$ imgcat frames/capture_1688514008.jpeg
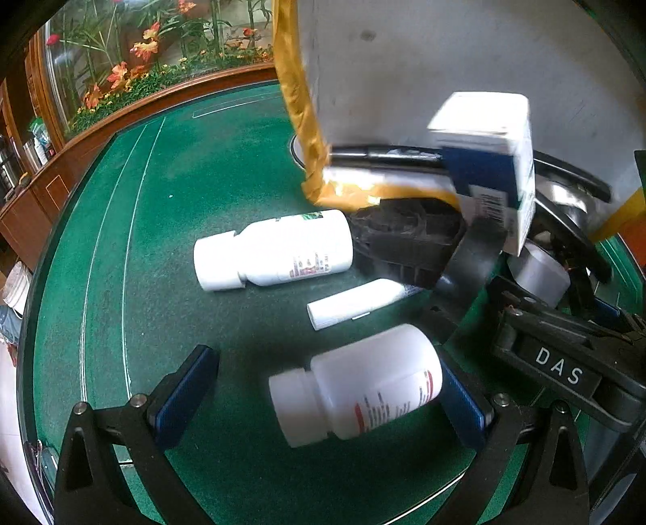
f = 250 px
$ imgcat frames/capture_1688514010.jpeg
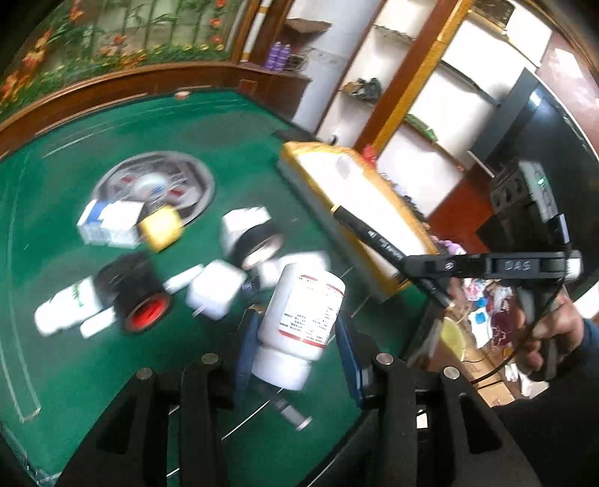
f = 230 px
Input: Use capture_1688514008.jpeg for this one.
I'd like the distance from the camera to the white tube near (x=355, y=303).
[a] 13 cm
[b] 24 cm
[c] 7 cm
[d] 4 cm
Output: [a]
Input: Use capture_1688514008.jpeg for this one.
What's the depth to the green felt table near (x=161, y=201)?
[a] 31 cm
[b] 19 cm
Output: [b]
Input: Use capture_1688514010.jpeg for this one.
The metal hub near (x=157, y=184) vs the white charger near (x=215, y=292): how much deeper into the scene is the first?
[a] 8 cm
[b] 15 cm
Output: [a]
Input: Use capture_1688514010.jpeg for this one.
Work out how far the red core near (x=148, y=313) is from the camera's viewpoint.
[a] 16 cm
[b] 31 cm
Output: [a]
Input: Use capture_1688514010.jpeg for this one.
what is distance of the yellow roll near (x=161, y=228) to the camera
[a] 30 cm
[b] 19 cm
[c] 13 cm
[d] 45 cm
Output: [b]
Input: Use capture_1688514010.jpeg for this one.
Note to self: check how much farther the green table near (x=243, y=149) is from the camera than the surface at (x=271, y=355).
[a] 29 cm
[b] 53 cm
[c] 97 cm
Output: [a]
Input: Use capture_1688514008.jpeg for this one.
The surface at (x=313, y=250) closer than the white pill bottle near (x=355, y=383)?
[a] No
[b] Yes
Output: [a]
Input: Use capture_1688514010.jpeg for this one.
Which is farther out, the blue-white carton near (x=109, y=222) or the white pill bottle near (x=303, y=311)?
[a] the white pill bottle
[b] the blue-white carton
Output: [b]
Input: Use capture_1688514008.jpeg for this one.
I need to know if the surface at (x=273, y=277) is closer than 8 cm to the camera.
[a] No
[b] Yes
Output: [a]
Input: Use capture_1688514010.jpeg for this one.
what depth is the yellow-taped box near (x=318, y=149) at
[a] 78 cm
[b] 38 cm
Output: [b]
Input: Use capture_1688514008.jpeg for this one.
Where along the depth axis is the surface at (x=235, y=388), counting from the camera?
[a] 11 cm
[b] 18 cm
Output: [a]
